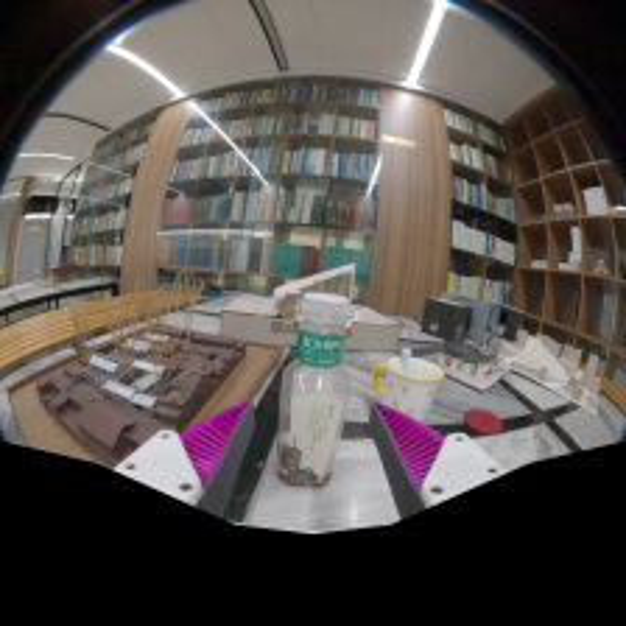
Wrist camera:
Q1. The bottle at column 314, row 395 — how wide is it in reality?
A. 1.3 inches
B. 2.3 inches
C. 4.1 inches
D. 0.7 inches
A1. B

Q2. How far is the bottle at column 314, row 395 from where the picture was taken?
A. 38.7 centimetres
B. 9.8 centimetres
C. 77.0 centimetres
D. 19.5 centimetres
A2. D

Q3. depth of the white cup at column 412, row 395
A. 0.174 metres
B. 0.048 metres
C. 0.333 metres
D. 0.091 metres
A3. C

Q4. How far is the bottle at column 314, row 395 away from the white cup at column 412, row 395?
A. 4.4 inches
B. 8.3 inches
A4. B

